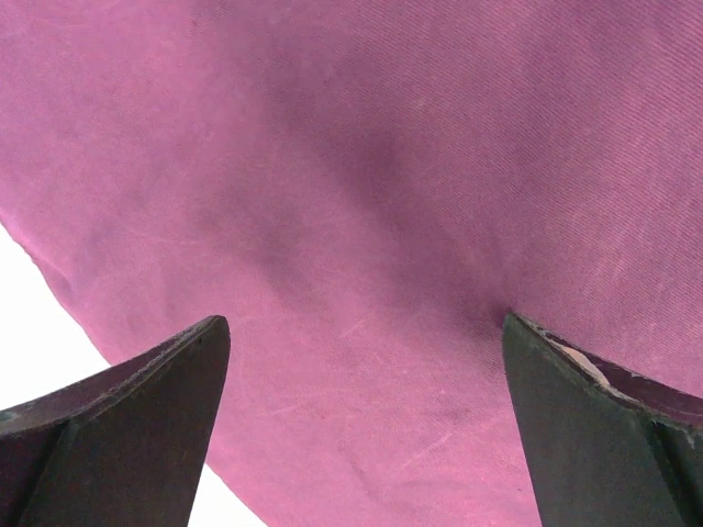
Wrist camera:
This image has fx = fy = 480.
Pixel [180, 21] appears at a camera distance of 0.138 m.
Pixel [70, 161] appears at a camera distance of 0.183 m.
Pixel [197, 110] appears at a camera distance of 0.150 m.
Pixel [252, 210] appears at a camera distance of 0.161 m.
